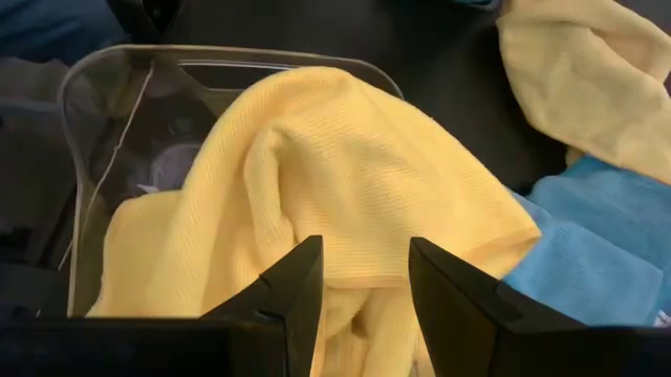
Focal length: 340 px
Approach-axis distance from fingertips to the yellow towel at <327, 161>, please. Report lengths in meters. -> 0.056 m
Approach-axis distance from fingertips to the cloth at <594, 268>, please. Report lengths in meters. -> 0.095 m
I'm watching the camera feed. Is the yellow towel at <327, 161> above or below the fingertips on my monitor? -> above
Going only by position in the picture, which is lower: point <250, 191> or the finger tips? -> the finger tips
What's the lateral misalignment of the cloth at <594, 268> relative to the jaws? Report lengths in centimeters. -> 16.0 cm to the right
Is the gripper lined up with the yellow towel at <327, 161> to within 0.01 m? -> no
